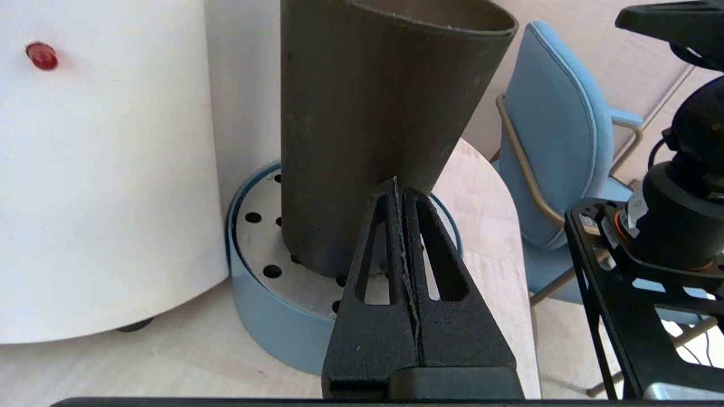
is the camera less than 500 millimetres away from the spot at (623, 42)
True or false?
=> false
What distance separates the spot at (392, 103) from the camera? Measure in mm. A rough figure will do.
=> The depth is 110 millimetres.
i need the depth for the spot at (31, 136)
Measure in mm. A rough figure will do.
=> I'd say 104 millimetres.
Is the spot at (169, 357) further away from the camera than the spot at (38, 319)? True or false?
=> true
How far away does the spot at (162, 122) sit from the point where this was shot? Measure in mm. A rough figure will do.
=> Around 121 millimetres.
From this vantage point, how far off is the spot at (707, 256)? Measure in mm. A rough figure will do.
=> 321 millimetres.
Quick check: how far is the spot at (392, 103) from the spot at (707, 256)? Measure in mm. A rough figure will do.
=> I'd say 374 millimetres.
